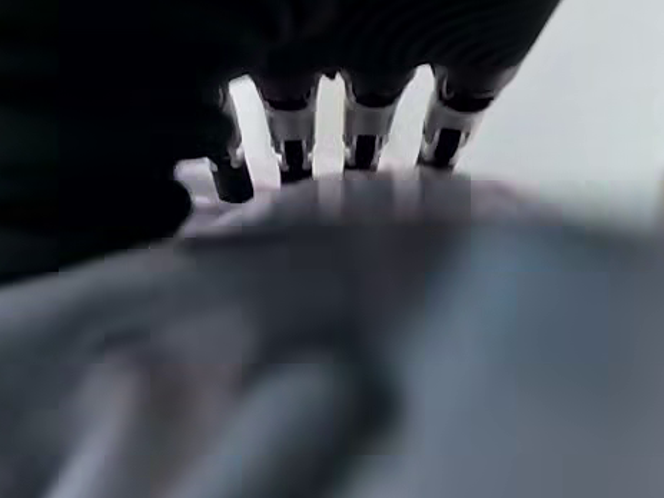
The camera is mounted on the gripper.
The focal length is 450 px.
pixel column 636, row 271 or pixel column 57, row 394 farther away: pixel column 636, row 271
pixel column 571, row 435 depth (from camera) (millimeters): 68
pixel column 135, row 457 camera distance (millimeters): 60
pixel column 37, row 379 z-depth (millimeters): 65
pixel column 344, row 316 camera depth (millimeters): 73
